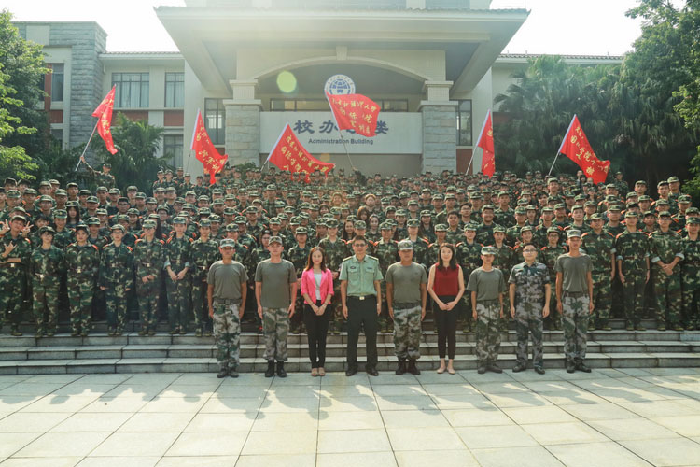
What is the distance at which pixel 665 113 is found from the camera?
2028cm

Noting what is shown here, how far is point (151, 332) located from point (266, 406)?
3146 millimetres

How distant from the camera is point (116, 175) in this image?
19672 mm

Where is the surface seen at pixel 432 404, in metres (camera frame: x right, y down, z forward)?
(0.98, 2.02, 5.06)

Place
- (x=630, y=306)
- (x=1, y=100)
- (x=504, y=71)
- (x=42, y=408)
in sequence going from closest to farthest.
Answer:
(x=42, y=408) → (x=630, y=306) → (x=1, y=100) → (x=504, y=71)

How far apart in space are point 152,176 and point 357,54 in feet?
37.6

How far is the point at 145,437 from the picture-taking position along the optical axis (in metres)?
4.20

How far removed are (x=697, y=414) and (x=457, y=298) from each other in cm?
294

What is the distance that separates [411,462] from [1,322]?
283 inches

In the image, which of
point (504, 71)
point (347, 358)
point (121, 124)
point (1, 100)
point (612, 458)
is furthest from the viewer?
point (504, 71)

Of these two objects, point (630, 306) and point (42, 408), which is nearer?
point (42, 408)

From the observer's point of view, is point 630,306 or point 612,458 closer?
point 612,458

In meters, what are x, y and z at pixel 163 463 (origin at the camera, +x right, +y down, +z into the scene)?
(-1.60, 1.98, 3.69)

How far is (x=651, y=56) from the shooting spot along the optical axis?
18734 millimetres

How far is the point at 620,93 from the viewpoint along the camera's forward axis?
20.7m

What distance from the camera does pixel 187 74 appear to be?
22.9m

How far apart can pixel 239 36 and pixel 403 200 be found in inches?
458

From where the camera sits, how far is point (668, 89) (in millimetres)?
19656

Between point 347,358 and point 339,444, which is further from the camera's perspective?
point 347,358

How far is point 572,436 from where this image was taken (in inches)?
164

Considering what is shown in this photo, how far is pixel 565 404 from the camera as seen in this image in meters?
5.04

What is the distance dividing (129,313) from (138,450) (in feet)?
14.1

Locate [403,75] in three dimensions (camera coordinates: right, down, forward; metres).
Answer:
(2.50, -7.36, 19.94)
